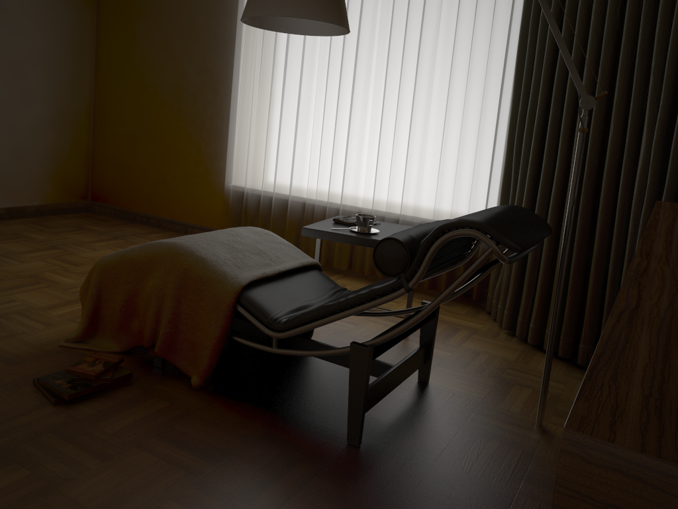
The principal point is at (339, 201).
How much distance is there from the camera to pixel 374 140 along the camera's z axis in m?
3.86

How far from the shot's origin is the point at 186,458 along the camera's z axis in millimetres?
1762

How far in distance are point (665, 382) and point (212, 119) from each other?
14.8ft

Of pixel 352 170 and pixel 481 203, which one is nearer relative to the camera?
pixel 481 203

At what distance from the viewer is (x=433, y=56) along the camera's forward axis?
3595 millimetres

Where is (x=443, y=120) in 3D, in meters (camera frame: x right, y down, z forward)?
(0.65, -0.50, 3.63)

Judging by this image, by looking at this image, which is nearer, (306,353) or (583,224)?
(306,353)

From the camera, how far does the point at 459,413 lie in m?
2.20

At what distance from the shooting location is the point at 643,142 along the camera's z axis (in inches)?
94.6

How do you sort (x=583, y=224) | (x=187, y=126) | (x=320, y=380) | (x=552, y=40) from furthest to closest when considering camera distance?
(x=187, y=126)
(x=552, y=40)
(x=583, y=224)
(x=320, y=380)

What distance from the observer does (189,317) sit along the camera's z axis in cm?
224

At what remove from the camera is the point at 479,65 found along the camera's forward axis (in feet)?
11.4

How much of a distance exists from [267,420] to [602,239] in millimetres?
1665

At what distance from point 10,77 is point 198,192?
5.69 feet

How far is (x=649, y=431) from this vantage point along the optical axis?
306 millimetres

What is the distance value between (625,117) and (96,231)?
152 inches

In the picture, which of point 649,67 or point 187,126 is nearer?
point 649,67

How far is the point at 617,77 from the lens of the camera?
2.55 metres

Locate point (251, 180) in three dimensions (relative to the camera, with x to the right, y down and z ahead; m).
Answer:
(-0.65, -0.16, 4.35)

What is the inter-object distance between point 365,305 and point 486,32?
2206 millimetres

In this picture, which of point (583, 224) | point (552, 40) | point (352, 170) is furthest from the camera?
point (352, 170)

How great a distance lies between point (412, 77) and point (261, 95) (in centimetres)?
117

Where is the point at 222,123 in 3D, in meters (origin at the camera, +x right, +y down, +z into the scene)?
(-0.92, -0.61, 4.60)
